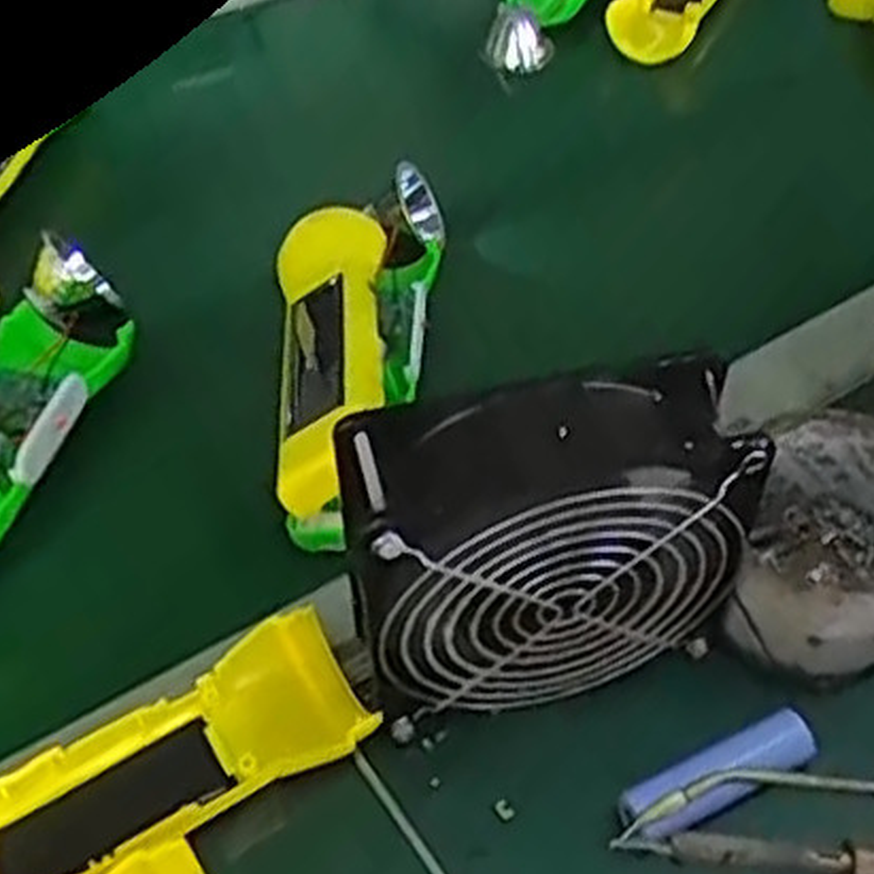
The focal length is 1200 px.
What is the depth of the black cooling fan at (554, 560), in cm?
37.2
